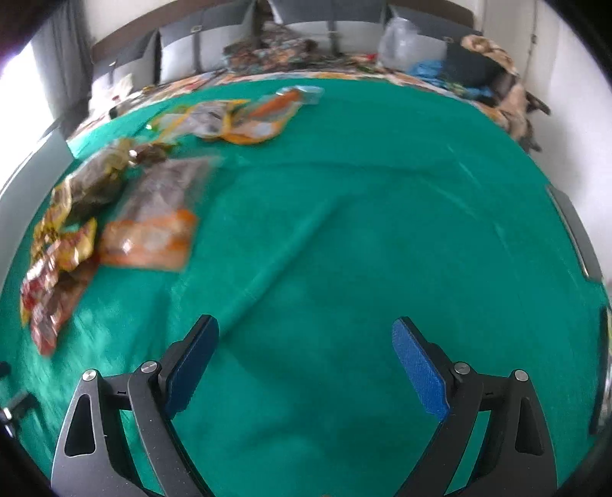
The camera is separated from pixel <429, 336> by 4.5 in.
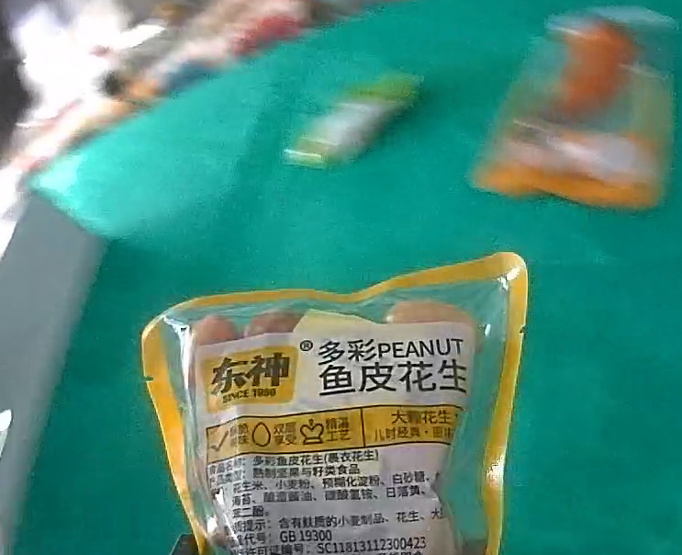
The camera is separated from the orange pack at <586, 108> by 11.8 in.
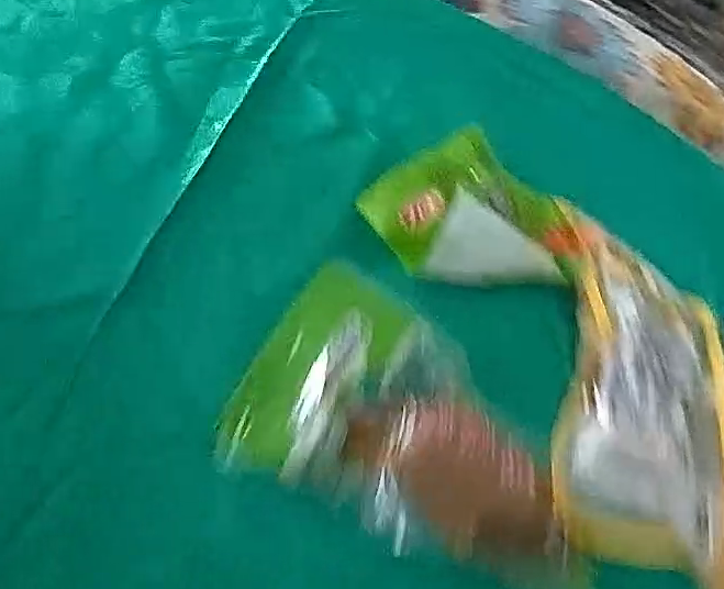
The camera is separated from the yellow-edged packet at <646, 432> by 7.9 in.
